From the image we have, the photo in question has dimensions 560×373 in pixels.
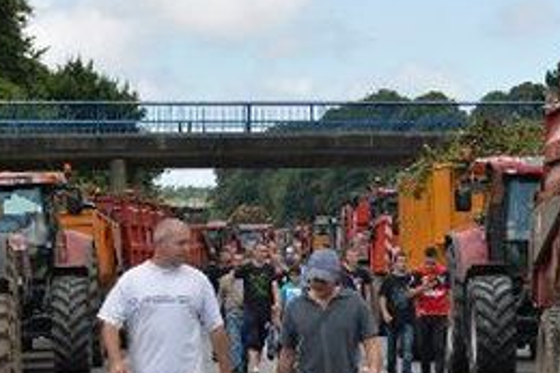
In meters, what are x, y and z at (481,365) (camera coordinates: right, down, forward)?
(2.38, 2.11, 30.32)

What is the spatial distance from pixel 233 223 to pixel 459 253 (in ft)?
103

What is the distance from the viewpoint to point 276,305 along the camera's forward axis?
3319 centimetres

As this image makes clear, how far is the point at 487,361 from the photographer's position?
3016cm

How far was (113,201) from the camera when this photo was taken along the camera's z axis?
4873cm

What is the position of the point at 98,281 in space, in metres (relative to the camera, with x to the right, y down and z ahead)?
(-2.69, 1.40, 38.17)

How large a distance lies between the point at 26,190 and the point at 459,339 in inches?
269

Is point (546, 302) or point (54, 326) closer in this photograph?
point (546, 302)

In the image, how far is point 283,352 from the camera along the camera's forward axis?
14440mm

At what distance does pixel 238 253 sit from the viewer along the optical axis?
34950mm

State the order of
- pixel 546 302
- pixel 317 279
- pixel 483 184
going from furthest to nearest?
pixel 483 184 → pixel 546 302 → pixel 317 279

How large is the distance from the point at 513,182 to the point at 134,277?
17991 millimetres

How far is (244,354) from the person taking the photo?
3362cm

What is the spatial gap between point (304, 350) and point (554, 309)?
9931 millimetres

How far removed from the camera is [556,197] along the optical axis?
80.9 feet

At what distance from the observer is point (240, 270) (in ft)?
106

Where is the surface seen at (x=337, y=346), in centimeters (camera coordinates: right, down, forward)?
(31, 87, 1411)

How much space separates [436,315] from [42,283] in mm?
7491

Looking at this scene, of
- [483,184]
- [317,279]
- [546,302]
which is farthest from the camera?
[483,184]

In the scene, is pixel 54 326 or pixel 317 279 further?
pixel 54 326

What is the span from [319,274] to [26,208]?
21.7 metres

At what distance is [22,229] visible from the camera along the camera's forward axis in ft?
116

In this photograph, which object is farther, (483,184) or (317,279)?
(483,184)
